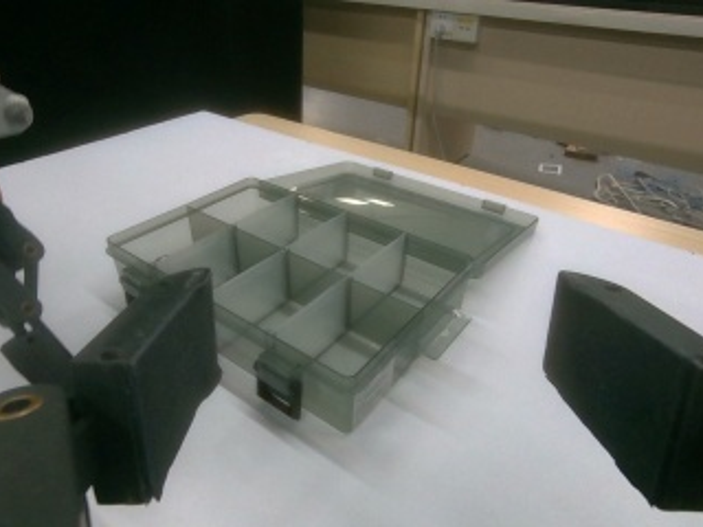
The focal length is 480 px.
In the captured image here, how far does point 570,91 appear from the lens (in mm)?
1517

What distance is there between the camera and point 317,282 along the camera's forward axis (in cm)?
29.0

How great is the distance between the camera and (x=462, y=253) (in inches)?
11.87

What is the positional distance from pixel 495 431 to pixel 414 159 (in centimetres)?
41.6

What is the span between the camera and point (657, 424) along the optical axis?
7.2 cm

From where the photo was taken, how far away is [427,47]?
5.464 feet

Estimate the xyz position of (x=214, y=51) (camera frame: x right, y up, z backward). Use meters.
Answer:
(-0.330, 0.509, -1.133)

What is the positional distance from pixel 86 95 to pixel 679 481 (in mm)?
1061

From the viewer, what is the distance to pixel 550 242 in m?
0.394

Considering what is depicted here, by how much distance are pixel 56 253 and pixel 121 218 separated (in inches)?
2.50

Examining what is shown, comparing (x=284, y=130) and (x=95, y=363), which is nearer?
(x=95, y=363)

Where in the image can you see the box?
(324,286)

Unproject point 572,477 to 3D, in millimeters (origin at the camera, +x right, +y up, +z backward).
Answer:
(100, -97, -219)

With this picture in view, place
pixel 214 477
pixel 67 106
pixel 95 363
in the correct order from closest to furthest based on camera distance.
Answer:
pixel 95 363, pixel 214 477, pixel 67 106

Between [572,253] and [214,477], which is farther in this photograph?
[572,253]

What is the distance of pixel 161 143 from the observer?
550 millimetres

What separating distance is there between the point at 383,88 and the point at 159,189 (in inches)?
60.93

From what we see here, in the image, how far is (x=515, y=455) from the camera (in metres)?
0.228
